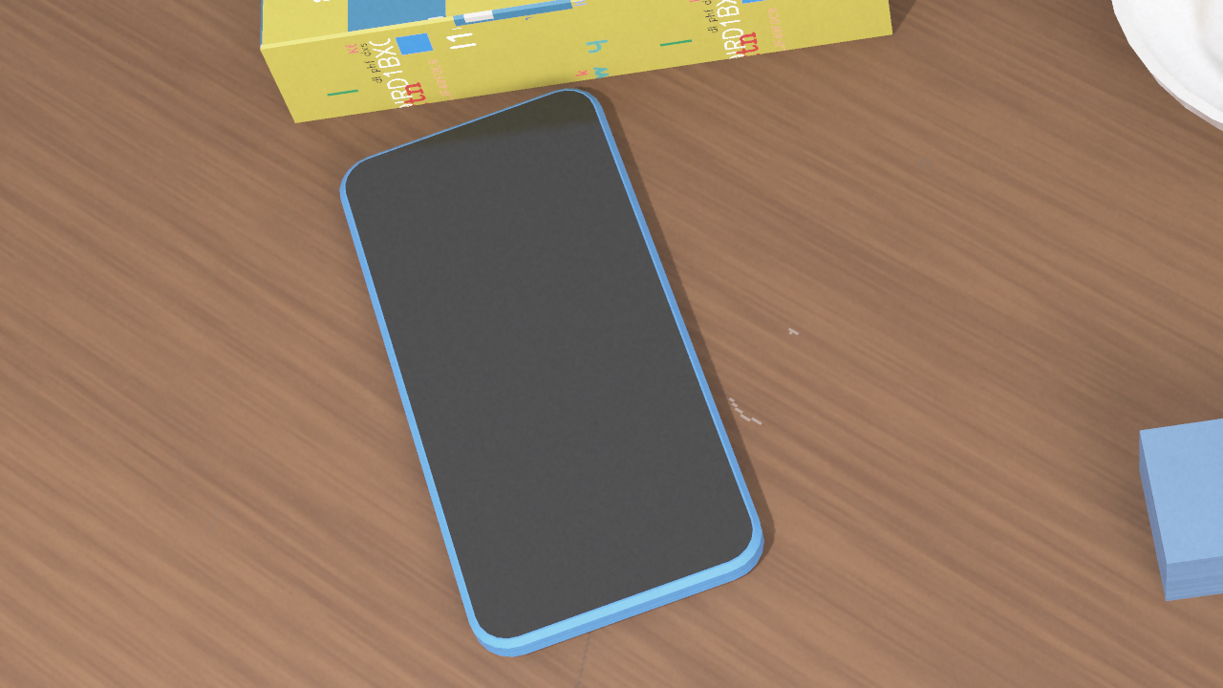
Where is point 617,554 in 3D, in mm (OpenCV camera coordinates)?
(2, 51, 634)

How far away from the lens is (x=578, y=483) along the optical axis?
646mm

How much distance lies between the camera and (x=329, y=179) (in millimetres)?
717

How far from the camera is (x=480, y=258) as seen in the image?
2.248 ft

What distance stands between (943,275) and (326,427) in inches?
6.49

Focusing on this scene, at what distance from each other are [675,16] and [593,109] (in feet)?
0.110

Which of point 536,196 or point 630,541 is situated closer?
point 630,541

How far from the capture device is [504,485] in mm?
649

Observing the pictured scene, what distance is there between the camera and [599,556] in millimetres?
635

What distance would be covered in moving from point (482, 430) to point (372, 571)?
0.045 m

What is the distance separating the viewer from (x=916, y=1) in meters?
0.713

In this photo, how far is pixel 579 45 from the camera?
27.74 inches

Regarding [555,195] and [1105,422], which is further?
[555,195]

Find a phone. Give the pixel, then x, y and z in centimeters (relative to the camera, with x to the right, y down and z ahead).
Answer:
[547, 375], at (-1.6, 0.8, 66.4)

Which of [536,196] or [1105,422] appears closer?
[1105,422]

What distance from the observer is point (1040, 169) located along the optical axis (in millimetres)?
679

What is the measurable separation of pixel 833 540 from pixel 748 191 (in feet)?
0.349

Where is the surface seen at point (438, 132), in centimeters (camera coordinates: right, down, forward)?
(-4.7, -5.8, 71.0)
